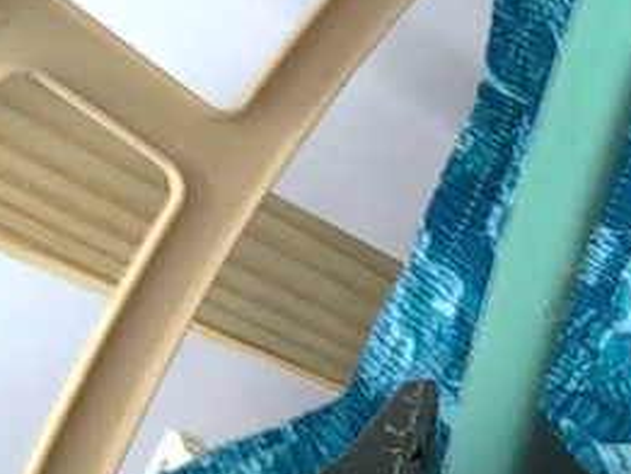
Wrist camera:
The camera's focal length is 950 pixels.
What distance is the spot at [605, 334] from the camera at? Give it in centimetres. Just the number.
21.8

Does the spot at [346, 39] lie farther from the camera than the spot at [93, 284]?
No.

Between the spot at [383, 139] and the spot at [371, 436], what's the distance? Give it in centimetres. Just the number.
35.3

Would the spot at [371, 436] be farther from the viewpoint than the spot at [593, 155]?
Yes.

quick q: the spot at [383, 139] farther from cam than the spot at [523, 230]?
Yes.

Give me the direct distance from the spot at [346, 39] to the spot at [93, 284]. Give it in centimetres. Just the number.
10.1

